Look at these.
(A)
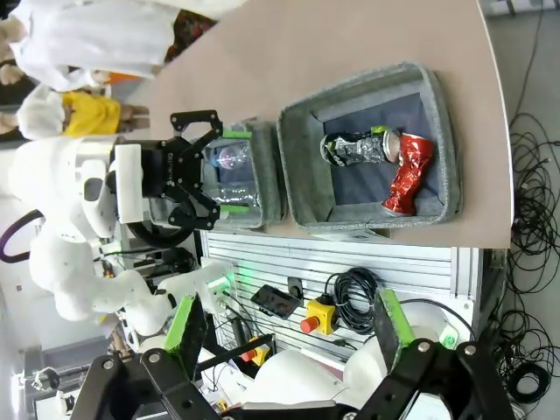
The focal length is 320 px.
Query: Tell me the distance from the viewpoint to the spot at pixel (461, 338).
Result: around 543 millimetres
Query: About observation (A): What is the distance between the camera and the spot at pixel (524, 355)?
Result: around 965 millimetres
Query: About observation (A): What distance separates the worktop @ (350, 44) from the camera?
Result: around 512 millimetres
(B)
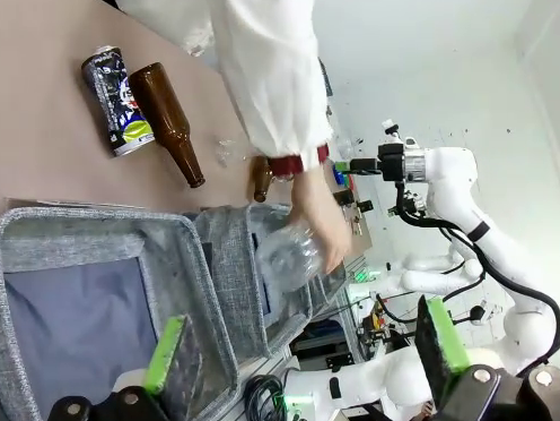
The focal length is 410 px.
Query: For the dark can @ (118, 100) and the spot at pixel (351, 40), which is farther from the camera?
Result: the spot at pixel (351, 40)
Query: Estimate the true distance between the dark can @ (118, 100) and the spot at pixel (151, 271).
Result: around 210 millimetres
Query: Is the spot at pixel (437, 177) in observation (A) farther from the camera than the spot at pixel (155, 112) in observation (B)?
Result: no
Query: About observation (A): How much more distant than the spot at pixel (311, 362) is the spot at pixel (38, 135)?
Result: around 1379 millimetres
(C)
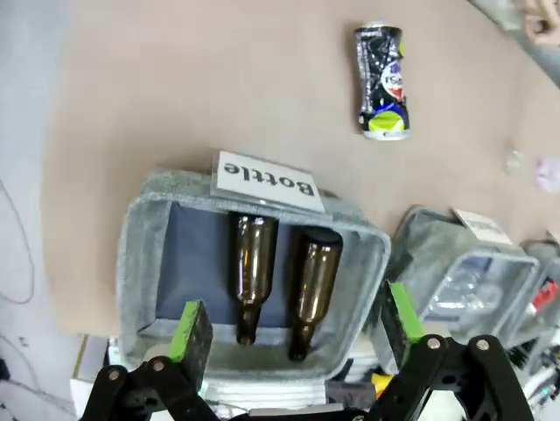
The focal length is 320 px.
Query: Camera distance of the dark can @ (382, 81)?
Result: around 307 millimetres
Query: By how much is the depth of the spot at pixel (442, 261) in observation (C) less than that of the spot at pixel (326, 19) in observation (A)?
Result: 189 millimetres
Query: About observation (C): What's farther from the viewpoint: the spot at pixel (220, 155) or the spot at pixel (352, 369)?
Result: the spot at pixel (352, 369)
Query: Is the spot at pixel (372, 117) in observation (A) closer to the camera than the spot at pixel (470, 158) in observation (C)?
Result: no
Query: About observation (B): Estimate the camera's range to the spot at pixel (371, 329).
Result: around 2264 millimetres
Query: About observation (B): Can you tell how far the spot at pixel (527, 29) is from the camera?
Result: around 2621 millimetres
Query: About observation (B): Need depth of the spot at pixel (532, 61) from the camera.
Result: around 2786 millimetres
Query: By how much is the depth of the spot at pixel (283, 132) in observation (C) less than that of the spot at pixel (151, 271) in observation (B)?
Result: 136 millimetres
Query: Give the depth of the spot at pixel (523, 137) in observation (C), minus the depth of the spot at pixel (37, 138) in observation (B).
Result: 83 millimetres
